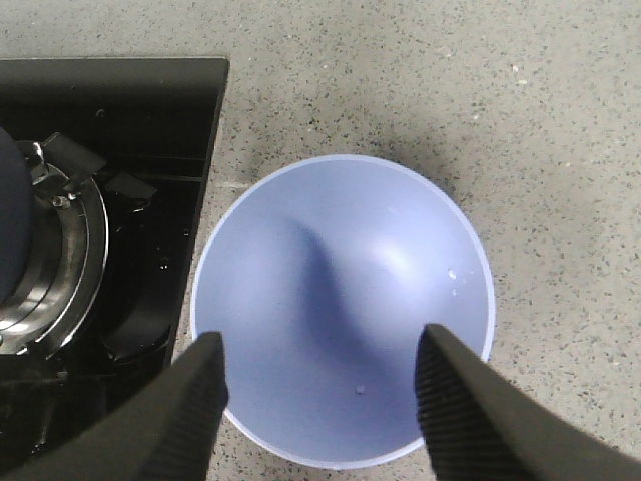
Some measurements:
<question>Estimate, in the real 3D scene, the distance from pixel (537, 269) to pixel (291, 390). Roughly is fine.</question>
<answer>16 centimetres.</answer>
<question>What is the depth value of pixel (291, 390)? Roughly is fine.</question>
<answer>26 centimetres.</answer>
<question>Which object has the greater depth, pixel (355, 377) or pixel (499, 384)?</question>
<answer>Pixel (355, 377).</answer>
